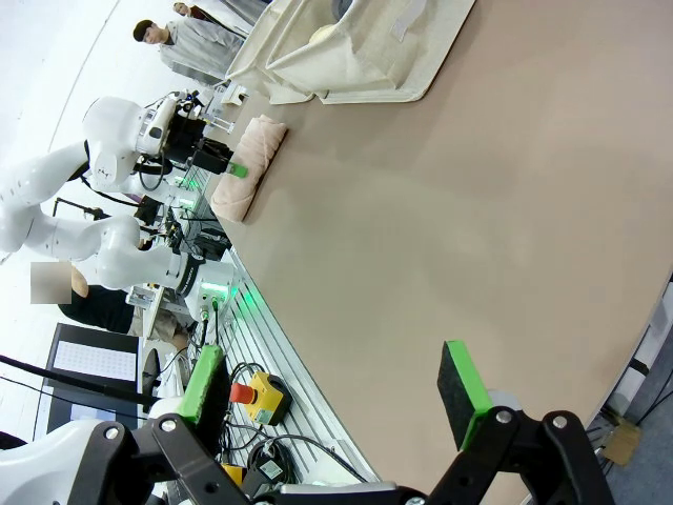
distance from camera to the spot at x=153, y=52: 398.3 cm
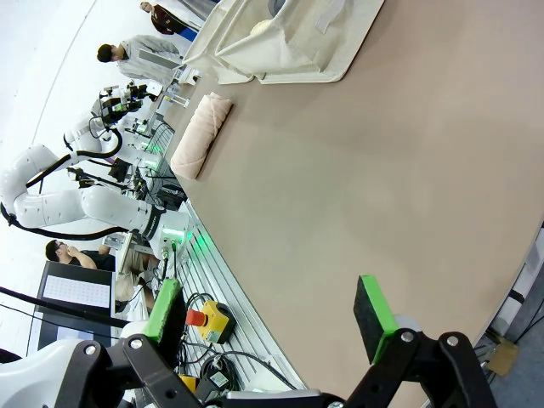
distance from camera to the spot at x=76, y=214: 82.9 cm
